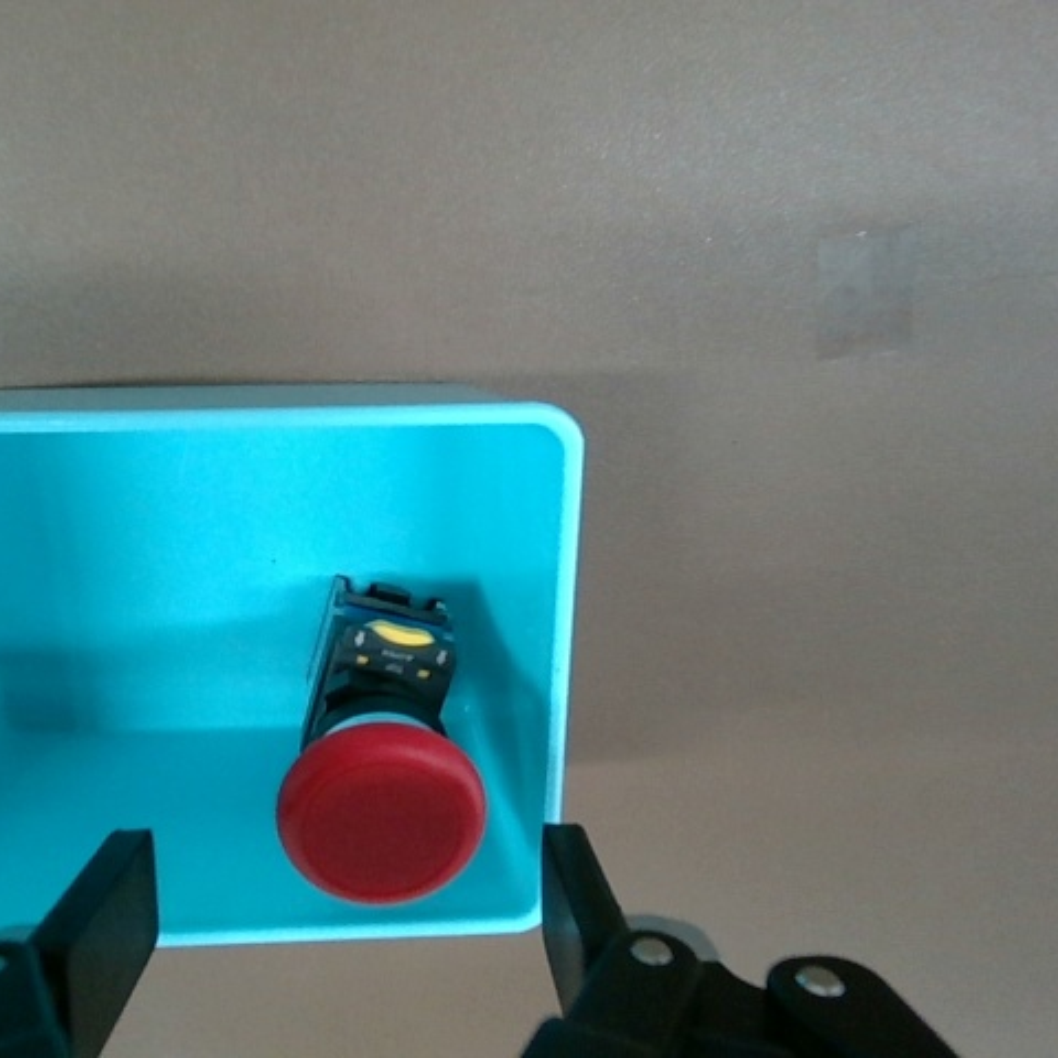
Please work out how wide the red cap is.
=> 0.037 m.
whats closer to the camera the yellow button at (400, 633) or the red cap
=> The red cap.
